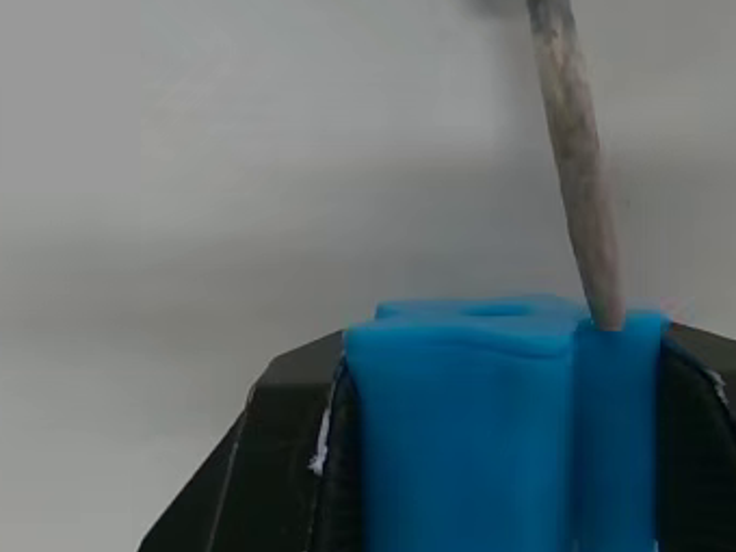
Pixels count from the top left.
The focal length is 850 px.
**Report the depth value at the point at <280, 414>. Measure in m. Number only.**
0.072

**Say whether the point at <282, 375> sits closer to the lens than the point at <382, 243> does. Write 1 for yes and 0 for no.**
1

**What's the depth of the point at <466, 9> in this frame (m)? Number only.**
0.103

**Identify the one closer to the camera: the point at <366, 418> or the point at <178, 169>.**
point at <366, 418>

